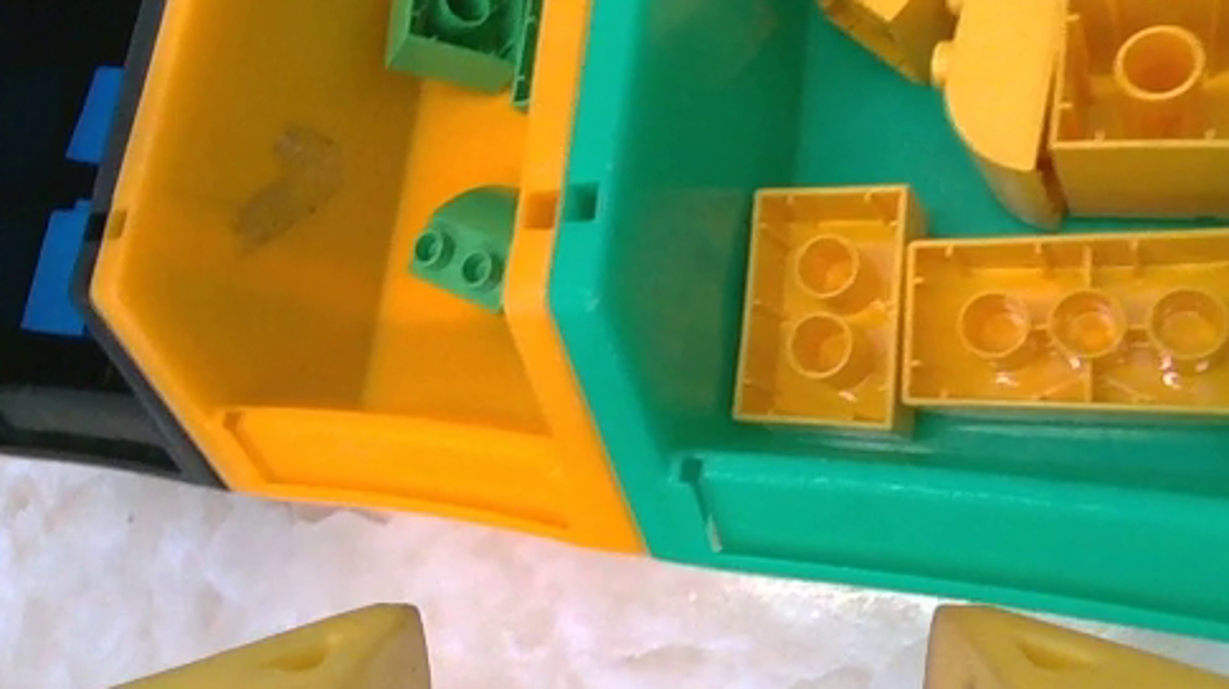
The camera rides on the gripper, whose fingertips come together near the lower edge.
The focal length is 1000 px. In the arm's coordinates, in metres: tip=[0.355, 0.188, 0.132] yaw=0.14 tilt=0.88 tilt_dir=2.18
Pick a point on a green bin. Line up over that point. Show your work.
Green bin: at (1002, 535)
Spot straight below the gripper: (968, 624)
Error right in the image ≈ 0.015 m
Error up in the image ≈ 0.015 m
Image right, in the arm's axes = (cos(yaw), sin(yaw)) = (cos(0.14), sin(0.14)) = (0.990, 0.140)
Image up, in the arm's axes = (-sin(yaw), cos(yaw)) = (-0.140, 0.990)
Move = error right × image right + error up × image up = 0.015 × (0.990, 0.140) + 0.015 × (-0.140, 0.990) = (0.013, 0.017) m
New position = tip + move = (0.355, 0.188) + (0.013, 0.017) = (0.368, 0.205) m
Length of the move = √(0.013² + 0.017²) = 0.021 m
Lined up before the move (within 0.02 m)? 0.021 ≥ 0.02, so no
